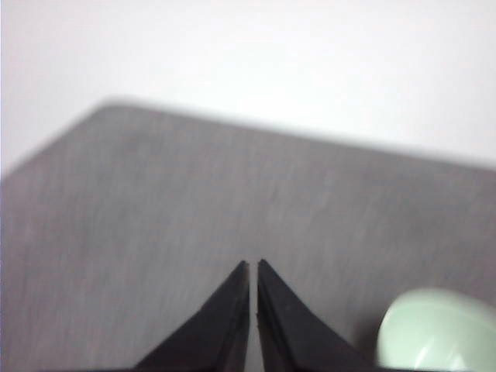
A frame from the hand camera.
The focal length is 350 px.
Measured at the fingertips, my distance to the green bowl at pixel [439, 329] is 262 mm.
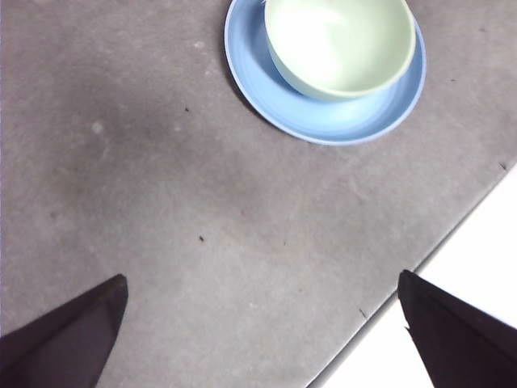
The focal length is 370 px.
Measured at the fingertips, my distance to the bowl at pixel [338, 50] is 329 mm.
